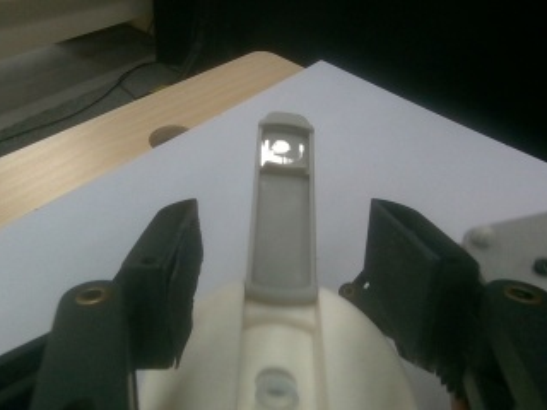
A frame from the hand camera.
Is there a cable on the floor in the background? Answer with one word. Yes
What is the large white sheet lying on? The white sheet is lying on the wooden table.
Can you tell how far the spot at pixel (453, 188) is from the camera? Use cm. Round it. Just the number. 37
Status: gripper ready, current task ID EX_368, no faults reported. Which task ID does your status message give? EX_368
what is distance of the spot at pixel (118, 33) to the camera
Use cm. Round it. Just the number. 192
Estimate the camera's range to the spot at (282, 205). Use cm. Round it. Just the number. 15
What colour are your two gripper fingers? Black
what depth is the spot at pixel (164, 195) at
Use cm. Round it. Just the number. 31
